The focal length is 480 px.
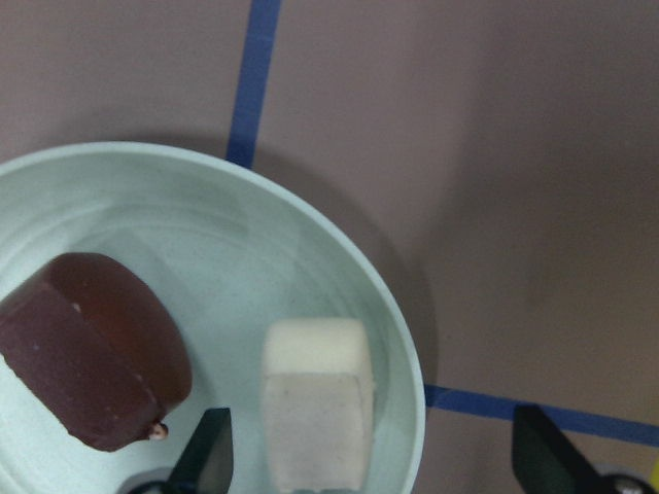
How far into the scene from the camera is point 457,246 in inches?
7.22

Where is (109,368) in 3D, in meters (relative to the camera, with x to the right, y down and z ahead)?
(-0.067, 0.037, 0.143)

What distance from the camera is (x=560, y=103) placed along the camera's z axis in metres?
0.172

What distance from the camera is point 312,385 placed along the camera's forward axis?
0.477 ft

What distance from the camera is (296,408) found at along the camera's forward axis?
0.483 feet

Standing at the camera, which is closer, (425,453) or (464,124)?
(464,124)

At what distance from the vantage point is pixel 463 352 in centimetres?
19.4

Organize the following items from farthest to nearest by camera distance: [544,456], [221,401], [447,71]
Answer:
1. [221,401]
2. [447,71]
3. [544,456]

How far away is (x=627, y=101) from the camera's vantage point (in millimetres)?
173

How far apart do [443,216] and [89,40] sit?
5.51 inches

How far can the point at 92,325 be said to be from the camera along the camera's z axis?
14.1 cm

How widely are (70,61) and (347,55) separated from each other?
9.6cm

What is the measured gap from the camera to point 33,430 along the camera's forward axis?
19.3 centimetres

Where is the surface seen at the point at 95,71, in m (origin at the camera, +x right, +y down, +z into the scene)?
(-0.083, -0.061, 0.165)

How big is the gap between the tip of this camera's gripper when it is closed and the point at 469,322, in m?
0.059

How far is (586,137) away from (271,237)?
0.398 ft

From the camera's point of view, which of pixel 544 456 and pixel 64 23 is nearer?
pixel 544 456

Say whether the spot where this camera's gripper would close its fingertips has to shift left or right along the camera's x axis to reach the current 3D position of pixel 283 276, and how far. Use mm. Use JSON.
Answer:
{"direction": "left", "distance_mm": 31}

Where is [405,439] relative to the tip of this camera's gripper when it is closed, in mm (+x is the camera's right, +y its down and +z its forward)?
(15, 14, 16)

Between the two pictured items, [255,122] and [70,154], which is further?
[255,122]

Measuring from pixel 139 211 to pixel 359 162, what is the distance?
0.268ft

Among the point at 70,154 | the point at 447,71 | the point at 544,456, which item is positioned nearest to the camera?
the point at 544,456

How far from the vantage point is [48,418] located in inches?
7.58

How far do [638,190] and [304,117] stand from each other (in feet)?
0.424

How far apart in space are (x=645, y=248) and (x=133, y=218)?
0.195 meters

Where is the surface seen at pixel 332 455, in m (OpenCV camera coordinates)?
(-0.001, 0.068, 0.154)

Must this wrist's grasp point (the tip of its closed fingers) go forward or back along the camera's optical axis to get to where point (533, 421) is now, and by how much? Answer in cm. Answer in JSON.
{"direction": "back", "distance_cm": 2.6}
